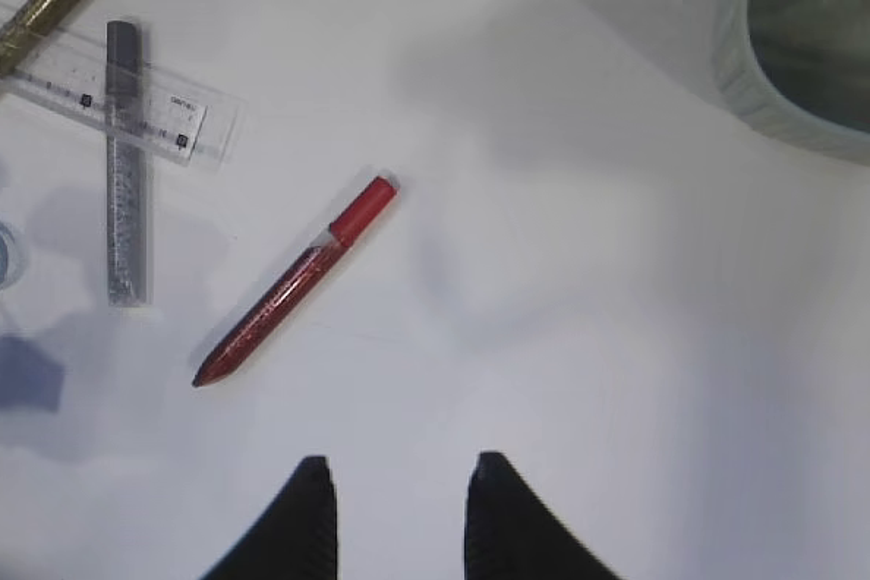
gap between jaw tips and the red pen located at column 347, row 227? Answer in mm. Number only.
209
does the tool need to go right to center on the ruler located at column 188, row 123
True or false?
False
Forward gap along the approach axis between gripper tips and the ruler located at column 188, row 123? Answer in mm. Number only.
247
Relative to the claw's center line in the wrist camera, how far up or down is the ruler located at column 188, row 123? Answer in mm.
18 up
